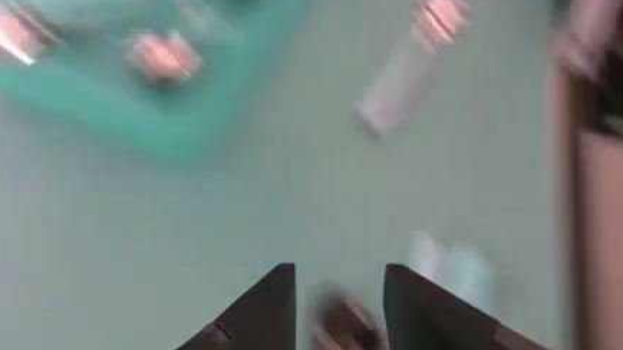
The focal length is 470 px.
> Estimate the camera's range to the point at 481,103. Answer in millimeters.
Approximately 354 mm.
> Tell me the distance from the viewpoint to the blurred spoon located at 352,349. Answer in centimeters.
Roughly 25.2 cm.
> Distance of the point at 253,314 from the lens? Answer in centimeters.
The depth is 7.6 cm.
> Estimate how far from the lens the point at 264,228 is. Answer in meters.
I'd estimate 0.289 m.
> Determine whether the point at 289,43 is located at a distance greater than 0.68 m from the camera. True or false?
false
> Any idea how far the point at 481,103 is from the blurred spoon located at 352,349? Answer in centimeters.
roughly 20.9 cm
